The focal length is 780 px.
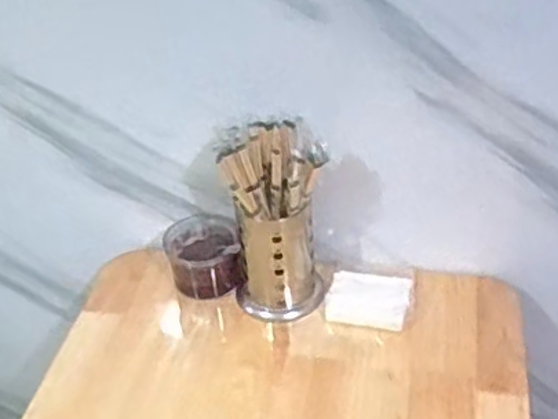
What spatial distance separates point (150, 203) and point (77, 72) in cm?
22.2

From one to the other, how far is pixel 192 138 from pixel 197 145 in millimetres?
12

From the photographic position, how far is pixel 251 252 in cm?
103.1

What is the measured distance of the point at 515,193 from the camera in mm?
1057

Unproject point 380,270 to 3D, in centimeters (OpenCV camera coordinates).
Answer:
(14.2, 8.6, 109.5)

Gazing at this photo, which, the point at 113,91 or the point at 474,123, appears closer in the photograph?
the point at 474,123

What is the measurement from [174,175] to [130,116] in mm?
105

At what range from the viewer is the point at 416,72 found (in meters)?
0.958

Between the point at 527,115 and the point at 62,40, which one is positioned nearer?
the point at 527,115

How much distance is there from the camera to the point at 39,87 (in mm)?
1099

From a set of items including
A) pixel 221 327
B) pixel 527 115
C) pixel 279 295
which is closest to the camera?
pixel 527 115

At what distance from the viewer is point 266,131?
1.008m

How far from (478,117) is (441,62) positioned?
9.6 centimetres

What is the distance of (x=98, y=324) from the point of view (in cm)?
107.6

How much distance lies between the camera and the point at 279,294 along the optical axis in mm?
1054

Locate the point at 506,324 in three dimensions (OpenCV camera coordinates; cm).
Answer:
(29.7, 15.0, 102.3)

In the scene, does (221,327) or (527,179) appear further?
(221,327)

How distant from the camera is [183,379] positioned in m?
0.979

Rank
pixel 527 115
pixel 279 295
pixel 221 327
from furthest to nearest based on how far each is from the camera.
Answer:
pixel 221 327, pixel 279 295, pixel 527 115

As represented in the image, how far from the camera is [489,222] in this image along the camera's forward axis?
1.121 metres

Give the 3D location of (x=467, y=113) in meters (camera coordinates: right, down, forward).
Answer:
(0.236, -0.120, 0.981)

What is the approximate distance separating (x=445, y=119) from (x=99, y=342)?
0.540 m

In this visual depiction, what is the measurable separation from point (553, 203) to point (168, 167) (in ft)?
1.748
